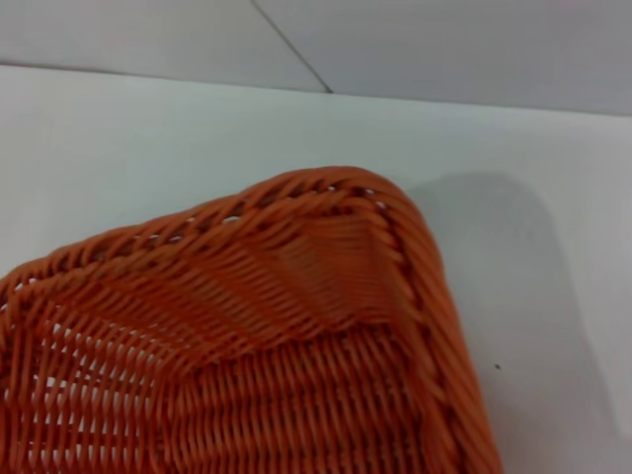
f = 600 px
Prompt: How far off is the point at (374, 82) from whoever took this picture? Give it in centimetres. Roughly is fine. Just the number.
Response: 30

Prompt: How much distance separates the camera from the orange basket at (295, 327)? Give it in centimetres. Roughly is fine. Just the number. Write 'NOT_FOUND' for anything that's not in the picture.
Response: 27

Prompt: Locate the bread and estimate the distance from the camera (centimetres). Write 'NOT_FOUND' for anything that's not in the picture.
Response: NOT_FOUND

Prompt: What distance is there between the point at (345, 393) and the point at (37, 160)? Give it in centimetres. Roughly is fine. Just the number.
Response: 30

